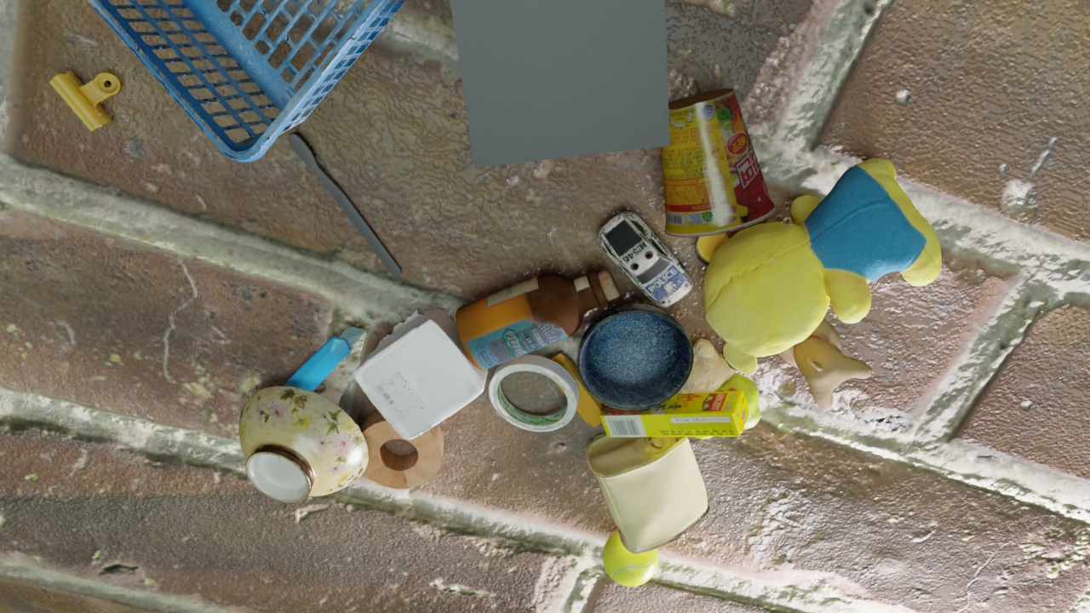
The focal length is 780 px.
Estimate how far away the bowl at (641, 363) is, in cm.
79.1
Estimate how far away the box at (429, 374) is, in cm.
81.0
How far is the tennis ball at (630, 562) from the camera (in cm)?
91.4
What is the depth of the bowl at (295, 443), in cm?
82.0
